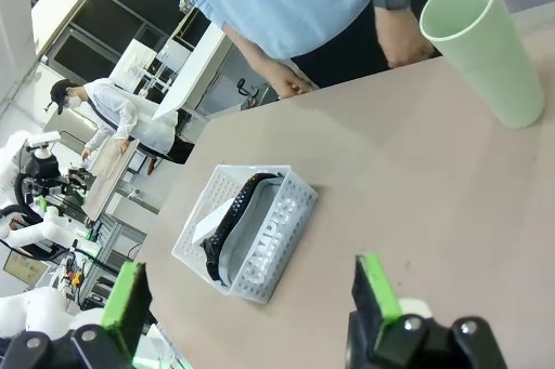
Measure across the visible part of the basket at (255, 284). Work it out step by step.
Real span ≈ 21.0 cm
Edges: (215, 286), (275, 166)
Span in pixels = √((275 - 215)² + (286 - 166)²) = 134 px
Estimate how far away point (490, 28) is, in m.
0.27
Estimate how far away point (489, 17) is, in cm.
26.0
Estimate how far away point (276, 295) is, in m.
0.55
